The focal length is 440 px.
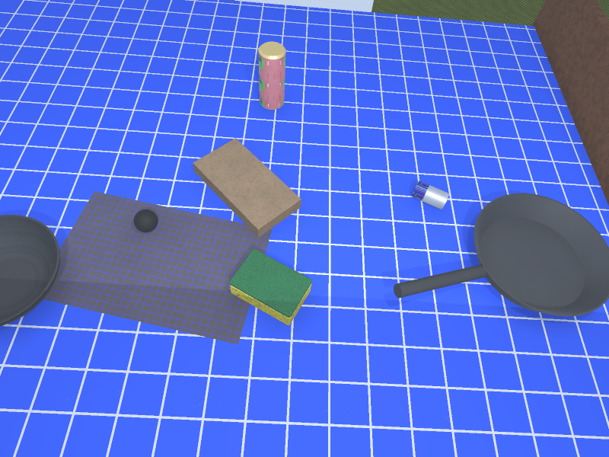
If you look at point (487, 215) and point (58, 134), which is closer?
point (487, 215)

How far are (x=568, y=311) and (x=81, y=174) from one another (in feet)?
2.908

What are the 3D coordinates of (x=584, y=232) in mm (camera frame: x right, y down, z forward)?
(505, 8, 789)

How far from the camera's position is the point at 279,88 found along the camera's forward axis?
0.899 metres

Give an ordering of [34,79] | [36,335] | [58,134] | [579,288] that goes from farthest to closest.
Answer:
1. [34,79]
2. [58,134]
3. [579,288]
4. [36,335]

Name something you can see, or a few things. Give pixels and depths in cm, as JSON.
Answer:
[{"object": "ball", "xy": [145, 221], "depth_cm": 73.2}, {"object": "pan", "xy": [533, 257], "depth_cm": 78.5}, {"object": "box", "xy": [247, 186], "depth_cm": 79.4}, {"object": "sponge", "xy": [270, 286], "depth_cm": 68.0}]

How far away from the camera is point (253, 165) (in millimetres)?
821

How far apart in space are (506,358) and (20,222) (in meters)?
0.803

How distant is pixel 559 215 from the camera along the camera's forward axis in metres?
0.810

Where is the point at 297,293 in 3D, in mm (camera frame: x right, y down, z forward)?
(-11, 101, 677)

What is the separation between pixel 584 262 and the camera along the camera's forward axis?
78.3 centimetres

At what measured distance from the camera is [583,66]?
0.970 m

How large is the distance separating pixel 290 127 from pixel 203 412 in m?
0.572

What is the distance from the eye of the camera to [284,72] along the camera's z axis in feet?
2.884

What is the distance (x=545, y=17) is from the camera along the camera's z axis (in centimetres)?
113.3

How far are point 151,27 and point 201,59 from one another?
0.563ft

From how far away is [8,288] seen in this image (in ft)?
2.254

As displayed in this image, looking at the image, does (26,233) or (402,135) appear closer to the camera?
(26,233)
